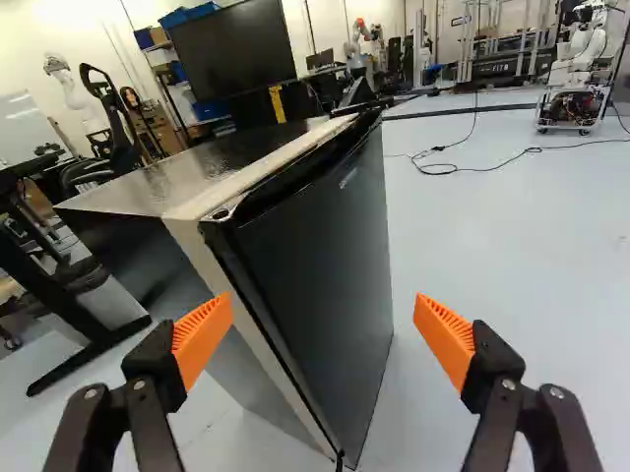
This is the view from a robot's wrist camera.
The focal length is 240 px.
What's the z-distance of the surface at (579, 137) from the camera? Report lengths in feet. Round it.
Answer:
7 feet.
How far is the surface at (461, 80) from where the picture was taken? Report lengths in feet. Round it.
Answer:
16 feet.
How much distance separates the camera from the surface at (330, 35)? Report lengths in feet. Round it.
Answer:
20 feet.
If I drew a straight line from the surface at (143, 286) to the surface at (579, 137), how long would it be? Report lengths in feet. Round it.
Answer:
11 feet.
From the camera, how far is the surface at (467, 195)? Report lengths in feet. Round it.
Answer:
6 feet.
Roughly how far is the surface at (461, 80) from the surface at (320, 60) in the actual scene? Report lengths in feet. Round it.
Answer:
11 feet.
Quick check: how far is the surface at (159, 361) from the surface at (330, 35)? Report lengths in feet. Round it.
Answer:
27 feet.
